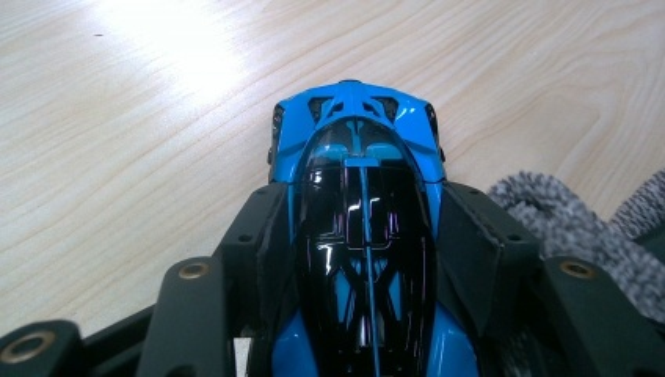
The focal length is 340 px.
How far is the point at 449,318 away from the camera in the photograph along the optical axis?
8.0cm

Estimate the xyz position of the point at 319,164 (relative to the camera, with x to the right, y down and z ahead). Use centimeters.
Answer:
(-0.4, -0.7, 10.0)

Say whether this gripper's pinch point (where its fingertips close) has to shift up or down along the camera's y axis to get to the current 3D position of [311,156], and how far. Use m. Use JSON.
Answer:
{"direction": "up", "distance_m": 0.018}

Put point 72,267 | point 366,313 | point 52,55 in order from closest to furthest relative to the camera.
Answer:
1. point 366,313
2. point 72,267
3. point 52,55

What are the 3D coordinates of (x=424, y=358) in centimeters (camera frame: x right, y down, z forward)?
(2.0, 3.8, 7.5)

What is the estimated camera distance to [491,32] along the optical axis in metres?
0.211

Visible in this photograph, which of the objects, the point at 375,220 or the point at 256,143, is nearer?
the point at 375,220

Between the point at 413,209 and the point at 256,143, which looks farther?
the point at 256,143

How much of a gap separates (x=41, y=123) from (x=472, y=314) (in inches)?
7.99

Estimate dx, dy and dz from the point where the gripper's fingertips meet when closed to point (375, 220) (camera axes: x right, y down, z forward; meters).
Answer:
(0.001, 0.001, -0.027)

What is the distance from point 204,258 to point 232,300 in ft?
0.034

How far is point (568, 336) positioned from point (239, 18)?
0.743 feet

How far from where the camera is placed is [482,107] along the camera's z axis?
17.6 cm

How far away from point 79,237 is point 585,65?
0.888 ft

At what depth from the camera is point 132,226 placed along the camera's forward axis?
13.6 centimetres

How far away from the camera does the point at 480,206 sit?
8.2 cm

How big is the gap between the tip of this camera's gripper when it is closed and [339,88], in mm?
62

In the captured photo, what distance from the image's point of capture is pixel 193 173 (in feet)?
0.494

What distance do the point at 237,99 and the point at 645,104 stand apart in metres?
0.215

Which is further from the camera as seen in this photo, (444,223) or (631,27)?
(631,27)

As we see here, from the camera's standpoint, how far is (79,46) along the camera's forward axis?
0.194 meters

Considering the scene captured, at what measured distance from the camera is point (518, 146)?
163 mm

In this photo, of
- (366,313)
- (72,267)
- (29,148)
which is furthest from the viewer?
(29,148)

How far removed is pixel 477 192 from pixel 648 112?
0.524 feet

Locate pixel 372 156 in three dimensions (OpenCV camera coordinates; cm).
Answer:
(1.2, -1.0, 10.2)

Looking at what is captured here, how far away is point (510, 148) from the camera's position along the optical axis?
16.2cm

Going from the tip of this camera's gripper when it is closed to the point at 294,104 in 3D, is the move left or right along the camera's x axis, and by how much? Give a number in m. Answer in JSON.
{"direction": "left", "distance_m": 0.024}
